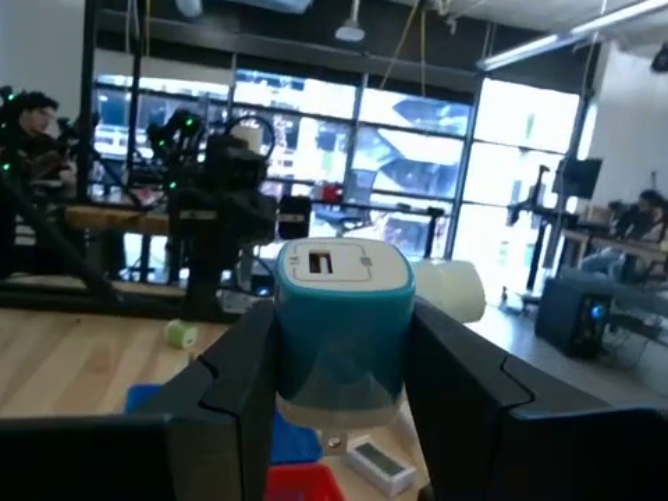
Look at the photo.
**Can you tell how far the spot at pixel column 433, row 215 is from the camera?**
~4.302 m

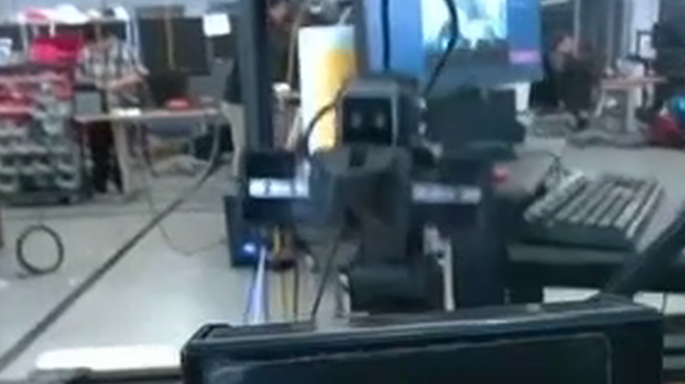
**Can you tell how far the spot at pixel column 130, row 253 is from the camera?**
~4.592 m

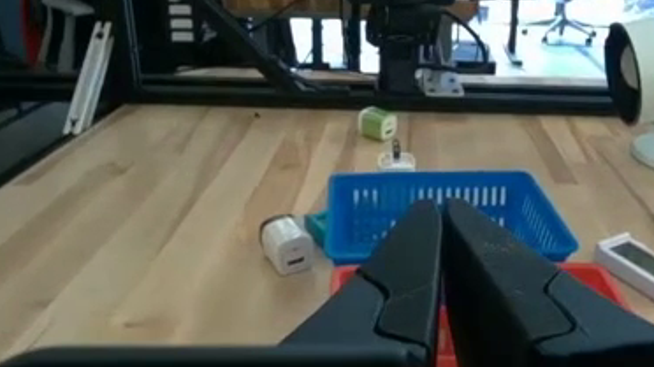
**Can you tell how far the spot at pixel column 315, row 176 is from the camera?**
~0.563 m

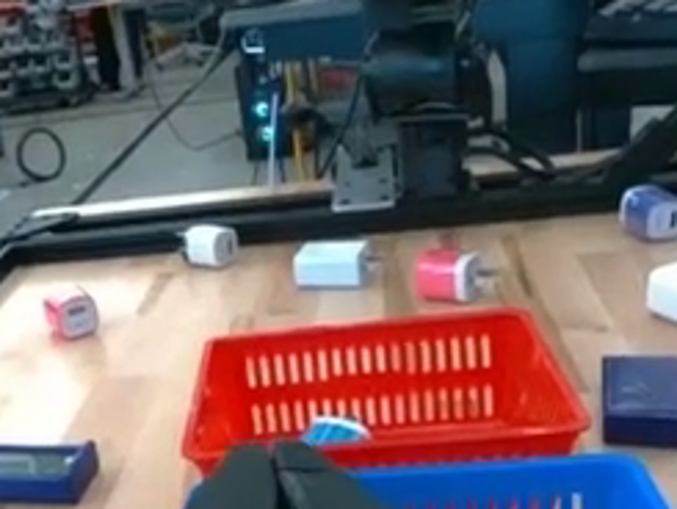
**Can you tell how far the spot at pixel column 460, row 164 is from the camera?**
~0.738 m

